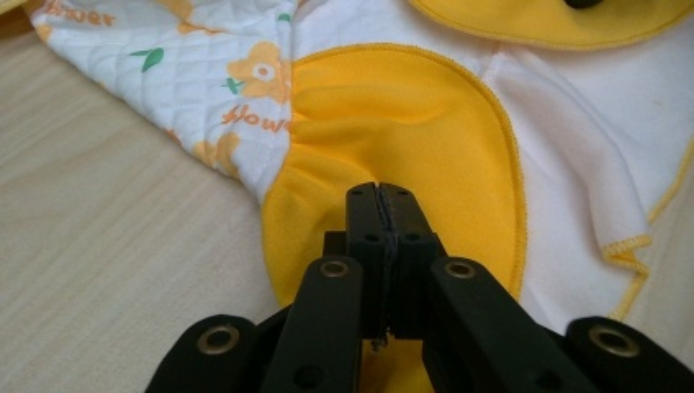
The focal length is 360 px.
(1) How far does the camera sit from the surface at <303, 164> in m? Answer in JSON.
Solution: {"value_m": 0.111}
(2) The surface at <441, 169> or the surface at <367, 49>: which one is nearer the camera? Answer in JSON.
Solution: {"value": "surface at <441, 169>"}
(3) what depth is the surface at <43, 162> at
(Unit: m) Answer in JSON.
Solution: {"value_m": 0.126}
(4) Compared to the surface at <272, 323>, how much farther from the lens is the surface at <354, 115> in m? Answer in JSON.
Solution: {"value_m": 0.055}
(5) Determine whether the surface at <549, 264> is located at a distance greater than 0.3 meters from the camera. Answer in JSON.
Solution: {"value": false}
